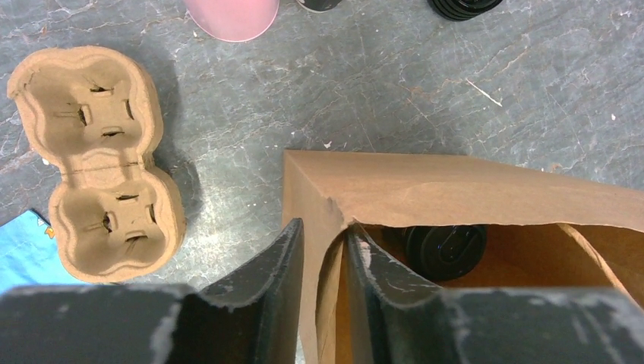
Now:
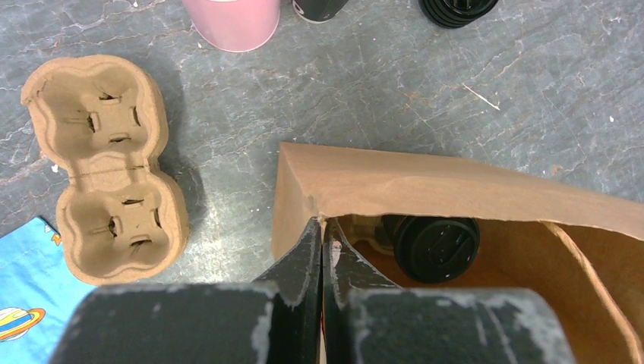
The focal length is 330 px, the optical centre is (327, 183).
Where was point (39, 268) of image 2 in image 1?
[33, 261]
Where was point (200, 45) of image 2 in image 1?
[195, 34]
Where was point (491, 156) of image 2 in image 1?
[491, 153]
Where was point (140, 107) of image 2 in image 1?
[134, 102]
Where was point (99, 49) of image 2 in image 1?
[89, 36]
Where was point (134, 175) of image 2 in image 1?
[128, 172]
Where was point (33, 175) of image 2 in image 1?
[24, 167]
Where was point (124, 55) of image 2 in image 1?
[115, 44]
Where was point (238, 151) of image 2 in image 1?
[234, 145]
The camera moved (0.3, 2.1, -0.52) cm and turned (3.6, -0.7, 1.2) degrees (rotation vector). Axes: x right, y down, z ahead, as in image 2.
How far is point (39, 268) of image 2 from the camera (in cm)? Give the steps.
Same point in image 1: (33, 261)
Lens distortion: small
Without the rotation = (33, 261) rotated by (-3.6, 0.7, -1.2) degrees = (37, 288)
Parallax in y = 288 - 268 = 20 px
Pixels from centre = 288 - 183 = 105 px
Depth = (focal length × move down - pixels from centre × move ahead) / parallax = (330 × 2.1 - 105 × (-0.52)) / 20 = (693 - (-54.6)) / 20 = 747.6 / 20 = 37.4 cm
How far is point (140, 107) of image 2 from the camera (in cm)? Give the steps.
Same point in image 1: (134, 102)
Lens distortion: small
Without the rotation = (134, 102) rotated by (-3.6, 0.7, -1.2) degrees = (140, 128)
Parallax in y = 128 - 107 = 21 px
Pixels from centre = 128 - 183 = -55 px
Depth = (focal length × move down - pixels from centre × move ahead) / parallax = (330 × 2.1 - (-55) × (-0.52)) / 21 = (693 - 28.6) / 21 = 664.4 / 21 = 31.6 cm
